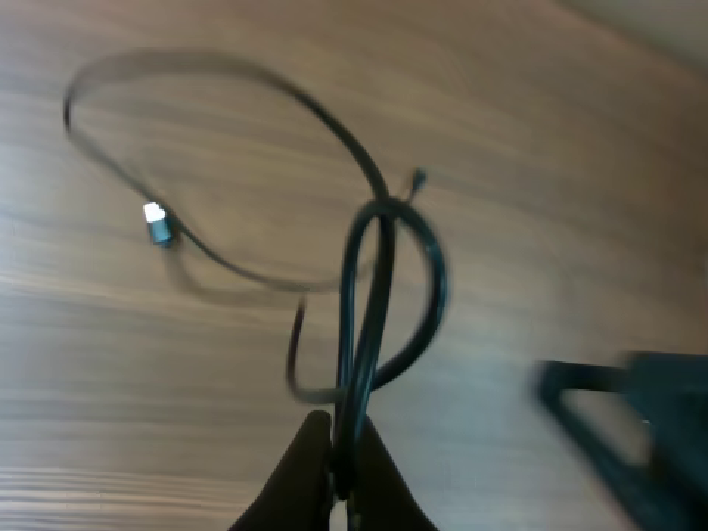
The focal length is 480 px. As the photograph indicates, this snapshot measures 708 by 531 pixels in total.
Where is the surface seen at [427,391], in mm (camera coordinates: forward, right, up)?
(441, 67, -116)

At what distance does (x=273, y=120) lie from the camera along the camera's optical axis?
390mm

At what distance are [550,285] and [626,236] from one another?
12.2cm

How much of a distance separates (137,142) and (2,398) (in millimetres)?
202

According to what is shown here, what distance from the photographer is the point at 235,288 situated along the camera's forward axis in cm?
37.7

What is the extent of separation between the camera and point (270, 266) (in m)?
0.388

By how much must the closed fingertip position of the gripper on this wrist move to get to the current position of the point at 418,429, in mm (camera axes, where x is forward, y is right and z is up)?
(342, 62, -116)

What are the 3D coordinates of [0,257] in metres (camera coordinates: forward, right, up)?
(0.317, -0.240, 0.006)

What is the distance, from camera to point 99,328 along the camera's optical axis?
1.114 feet

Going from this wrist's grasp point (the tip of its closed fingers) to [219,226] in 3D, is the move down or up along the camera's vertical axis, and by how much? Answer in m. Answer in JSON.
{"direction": "up", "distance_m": 0.065}

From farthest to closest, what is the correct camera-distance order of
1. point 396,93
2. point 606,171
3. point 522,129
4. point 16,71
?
point 606,171 → point 522,129 → point 396,93 → point 16,71

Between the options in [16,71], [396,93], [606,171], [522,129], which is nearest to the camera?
[16,71]

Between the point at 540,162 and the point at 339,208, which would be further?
the point at 540,162

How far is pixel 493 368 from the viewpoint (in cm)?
47.0

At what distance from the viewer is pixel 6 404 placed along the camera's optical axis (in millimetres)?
317

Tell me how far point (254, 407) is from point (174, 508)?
9.3 centimetres

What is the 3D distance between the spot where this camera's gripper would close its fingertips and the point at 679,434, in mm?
99

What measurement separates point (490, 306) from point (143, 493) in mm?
339

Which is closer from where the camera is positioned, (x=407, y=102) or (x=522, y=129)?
(x=407, y=102)

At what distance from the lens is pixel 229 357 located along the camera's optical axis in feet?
1.228

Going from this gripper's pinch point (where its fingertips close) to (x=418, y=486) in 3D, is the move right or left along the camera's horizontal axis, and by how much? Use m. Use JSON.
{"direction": "right", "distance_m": 0.062}

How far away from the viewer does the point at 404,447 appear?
432 millimetres

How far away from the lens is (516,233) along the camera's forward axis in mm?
482

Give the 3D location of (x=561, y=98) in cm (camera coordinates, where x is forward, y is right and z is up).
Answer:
(50.6, 21.8, 17.7)

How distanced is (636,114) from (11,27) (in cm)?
60.3

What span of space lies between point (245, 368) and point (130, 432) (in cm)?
9.4

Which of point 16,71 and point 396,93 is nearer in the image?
point 16,71
